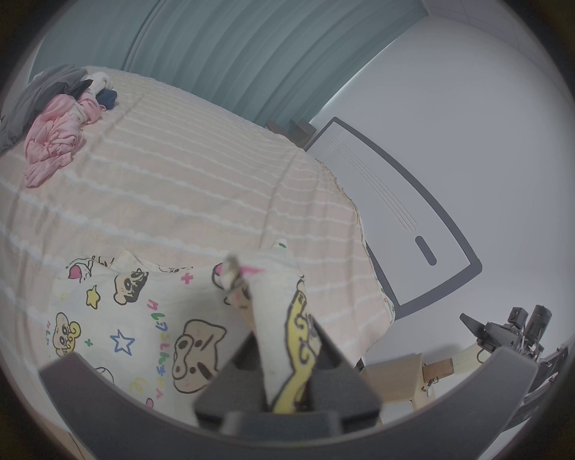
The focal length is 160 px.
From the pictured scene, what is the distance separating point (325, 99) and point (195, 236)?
1.74 m

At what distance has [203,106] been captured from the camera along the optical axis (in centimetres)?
67.5

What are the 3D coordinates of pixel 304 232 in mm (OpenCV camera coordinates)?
(54, 7, 473)

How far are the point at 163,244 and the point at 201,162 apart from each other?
0.933 feet

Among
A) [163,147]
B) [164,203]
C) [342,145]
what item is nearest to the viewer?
[164,203]

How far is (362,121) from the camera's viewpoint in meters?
0.96

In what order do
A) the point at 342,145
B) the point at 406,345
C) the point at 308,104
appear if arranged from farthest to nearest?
the point at 308,104 > the point at 342,145 > the point at 406,345

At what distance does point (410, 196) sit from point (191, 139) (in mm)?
997

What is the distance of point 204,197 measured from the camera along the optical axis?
318 millimetres

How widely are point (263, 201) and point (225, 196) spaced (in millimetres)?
120

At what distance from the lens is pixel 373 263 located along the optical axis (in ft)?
2.48

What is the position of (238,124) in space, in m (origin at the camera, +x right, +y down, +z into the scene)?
(-0.292, -0.640, 0.804)

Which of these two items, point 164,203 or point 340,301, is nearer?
point 164,203

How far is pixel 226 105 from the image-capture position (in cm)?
106.5

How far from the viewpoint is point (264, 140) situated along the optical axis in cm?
81.4

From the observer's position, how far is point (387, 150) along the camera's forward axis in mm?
790

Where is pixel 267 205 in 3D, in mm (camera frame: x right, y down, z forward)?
(-57, -71, 454)

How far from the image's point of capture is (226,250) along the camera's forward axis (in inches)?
11.03

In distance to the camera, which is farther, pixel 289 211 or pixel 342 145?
pixel 342 145

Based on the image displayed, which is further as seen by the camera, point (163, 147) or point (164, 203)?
point (163, 147)

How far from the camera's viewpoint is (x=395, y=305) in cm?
62.1

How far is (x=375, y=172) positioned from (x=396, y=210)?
0.28m

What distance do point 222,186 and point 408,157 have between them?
0.97 m
